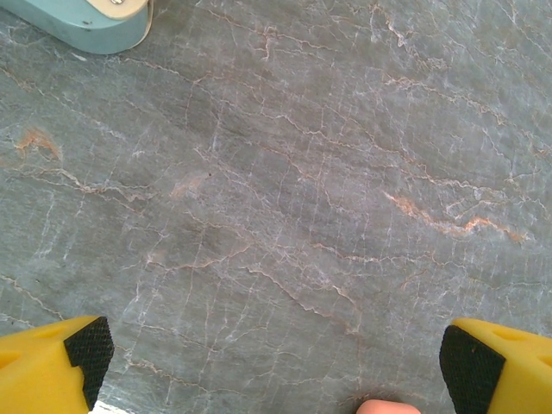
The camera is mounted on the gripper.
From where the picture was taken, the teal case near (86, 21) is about 14.2 centimeters away.
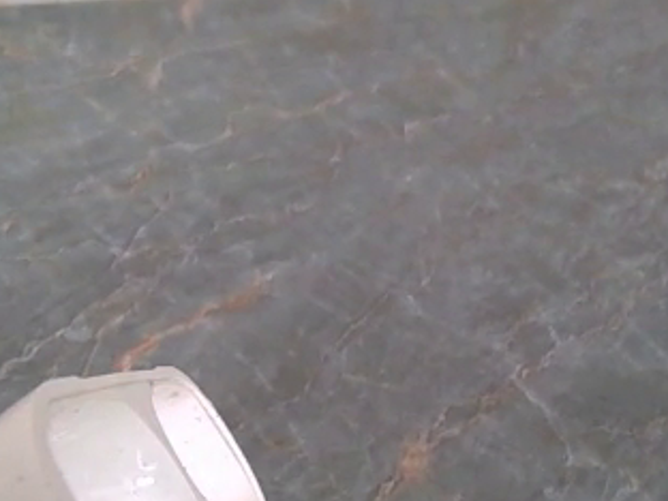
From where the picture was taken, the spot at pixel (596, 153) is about 46.7 centimeters away.
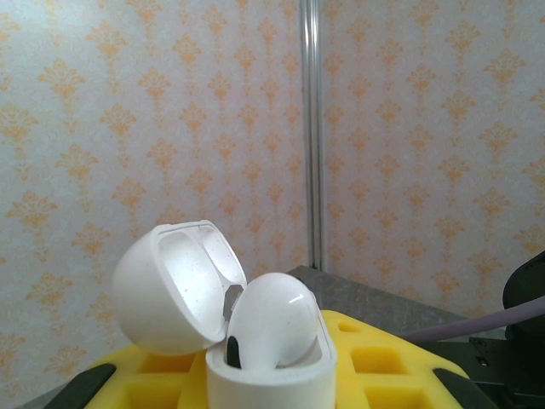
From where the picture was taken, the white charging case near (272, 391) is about 4.8 centimeters away.
